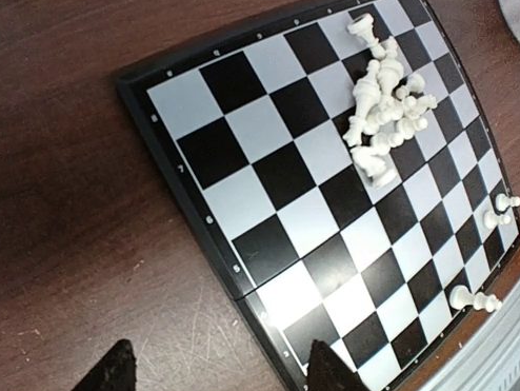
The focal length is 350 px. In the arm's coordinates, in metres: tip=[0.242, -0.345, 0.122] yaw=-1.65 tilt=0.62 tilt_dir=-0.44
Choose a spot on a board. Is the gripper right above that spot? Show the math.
Board: at (351, 265)
Where the gripper would land: (176, 292)
Gap right in the image ~ 0.107 m
Gap up in the image ~ 0.014 m
Image right, in the arm's axes = (cos(yaw), sin(yaw)) = (cos(-1.65), sin(-1.65)) = (-0.079, -0.997)
Image up, in the arm's axes = (-sin(yaw), cos(yaw)) = (0.997, -0.079)
Move = gap right * image right + gap up * image up = 0.107 * (-0.079, -0.997) + 0.014 * (0.997, -0.079) = (0.006, -0.108) m
Goal = tip + move = (0.242, -0.345) + (0.006, -0.108) = (0.248, -0.453) m
Distance to move = sqrt(0.006**2 + (-0.108)**2) = 0.108 m
Lined up (within 0.02 m)? 0.108 >= 0.02, so no
